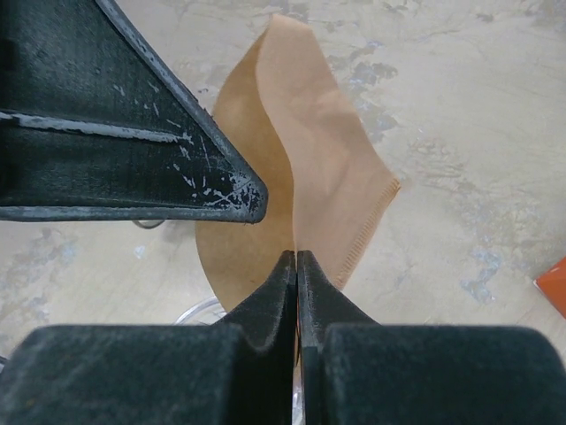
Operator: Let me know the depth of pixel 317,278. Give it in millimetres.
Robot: That's 109 millimetres.
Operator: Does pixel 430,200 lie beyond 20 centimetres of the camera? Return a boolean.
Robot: true
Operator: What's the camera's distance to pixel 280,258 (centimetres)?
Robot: About 13.3 centimetres.
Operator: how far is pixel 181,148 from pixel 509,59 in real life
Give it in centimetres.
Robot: About 54.1 centimetres apart.
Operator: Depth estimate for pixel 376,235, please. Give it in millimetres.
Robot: Somewhere near 454 millimetres.
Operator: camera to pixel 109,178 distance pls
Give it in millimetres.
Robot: Looks like 108 millimetres.
